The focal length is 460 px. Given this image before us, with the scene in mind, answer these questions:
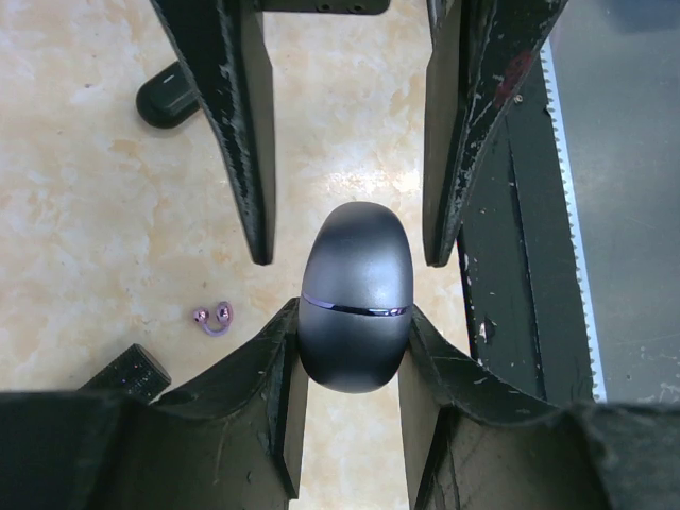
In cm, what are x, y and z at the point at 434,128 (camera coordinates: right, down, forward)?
(2.5, -3.4, 12.2)

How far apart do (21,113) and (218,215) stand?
0.538 feet

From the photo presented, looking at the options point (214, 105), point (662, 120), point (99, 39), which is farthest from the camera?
point (662, 120)

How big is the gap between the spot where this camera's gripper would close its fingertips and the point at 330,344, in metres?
0.048

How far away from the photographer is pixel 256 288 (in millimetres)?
371

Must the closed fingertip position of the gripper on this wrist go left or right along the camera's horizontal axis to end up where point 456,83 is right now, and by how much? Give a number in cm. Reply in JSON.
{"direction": "right", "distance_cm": 2.3}

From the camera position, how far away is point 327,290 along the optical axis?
102 millimetres

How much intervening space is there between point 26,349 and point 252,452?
0.330 metres

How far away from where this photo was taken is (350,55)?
0.423 m

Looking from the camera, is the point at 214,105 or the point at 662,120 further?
the point at 662,120

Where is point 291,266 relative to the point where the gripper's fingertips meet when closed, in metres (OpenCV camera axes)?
(-0.043, -0.010, 0.231)

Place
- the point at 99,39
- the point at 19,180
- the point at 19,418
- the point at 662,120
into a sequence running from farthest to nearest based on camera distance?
the point at 662,120 → the point at 99,39 → the point at 19,180 → the point at 19,418

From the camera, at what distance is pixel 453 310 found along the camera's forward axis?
407mm

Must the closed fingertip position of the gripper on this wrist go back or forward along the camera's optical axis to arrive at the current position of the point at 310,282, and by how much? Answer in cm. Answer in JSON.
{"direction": "back", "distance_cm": 4.3}

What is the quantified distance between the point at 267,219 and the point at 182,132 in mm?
289

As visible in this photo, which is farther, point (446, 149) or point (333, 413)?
point (333, 413)

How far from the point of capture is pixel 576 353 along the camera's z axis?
0.421m

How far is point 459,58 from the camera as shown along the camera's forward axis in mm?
103

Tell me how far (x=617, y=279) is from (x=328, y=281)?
17.38 inches

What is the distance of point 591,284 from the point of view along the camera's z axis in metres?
0.437

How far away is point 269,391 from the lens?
0.290 feet

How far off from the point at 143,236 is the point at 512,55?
0.324 meters

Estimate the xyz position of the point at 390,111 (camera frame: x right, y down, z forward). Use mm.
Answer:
(47, -133, 424)

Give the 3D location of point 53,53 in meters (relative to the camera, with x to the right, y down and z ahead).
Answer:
(-0.225, -0.159, 0.364)

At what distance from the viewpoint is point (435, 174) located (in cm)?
12.2

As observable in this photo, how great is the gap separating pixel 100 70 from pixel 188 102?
0.078 metres
